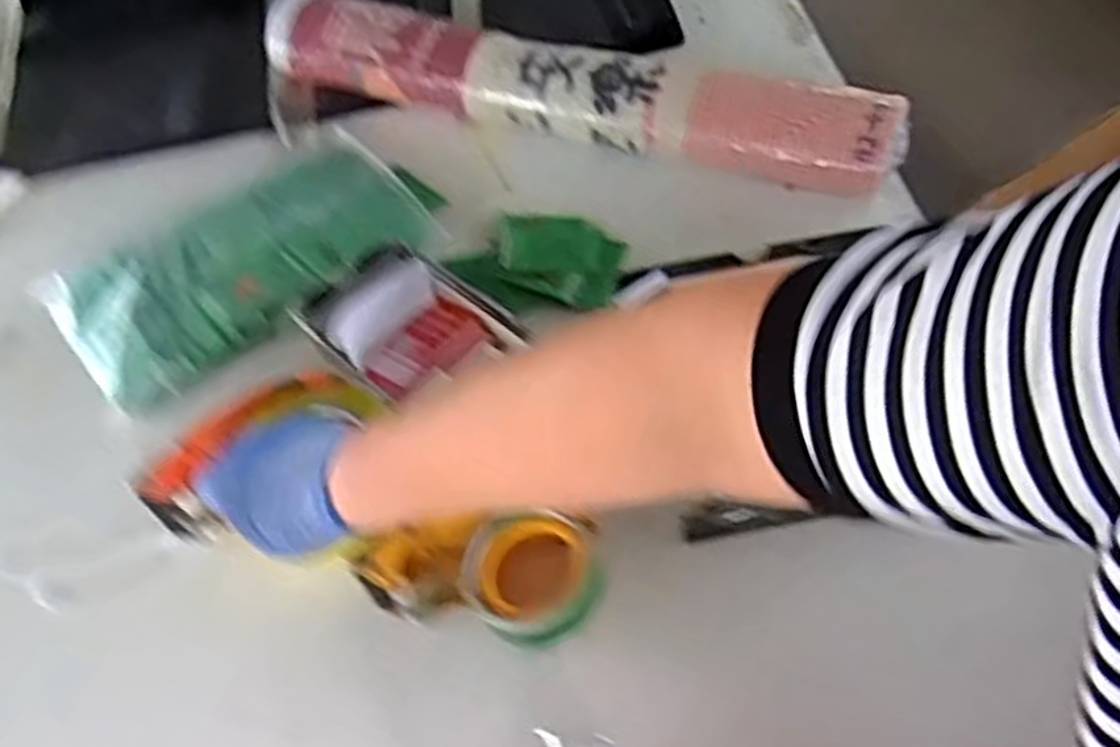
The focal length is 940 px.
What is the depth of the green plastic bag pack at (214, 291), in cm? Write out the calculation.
Endpoints: (78, 360), (413, 187)
Real size ≈ 31.9 cm
Size in the image = √((413 − 78)² + (360 − 187)²) = 377 px
Distance from the camera = focal length × real size ÷ size in the image = 940 × 31.9 ÷ 377 = 79.5 cm
